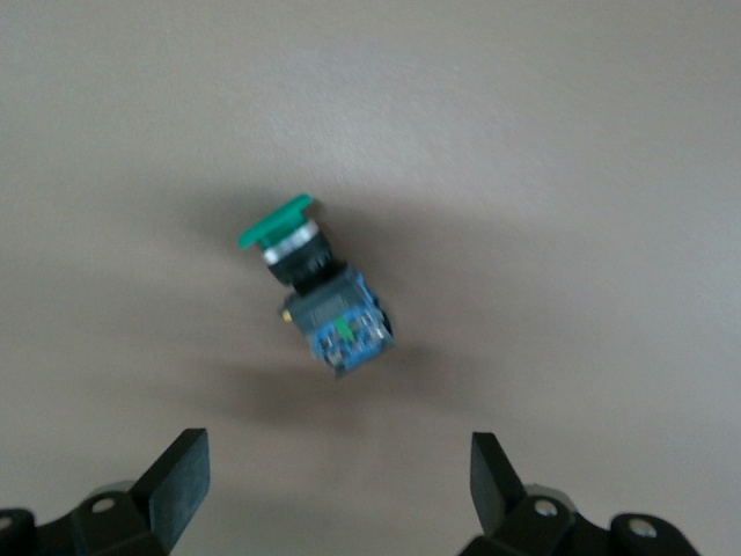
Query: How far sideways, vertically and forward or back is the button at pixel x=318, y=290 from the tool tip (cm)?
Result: 1.3 centimetres to the left; 5.1 centimetres up; 4.0 centimetres forward
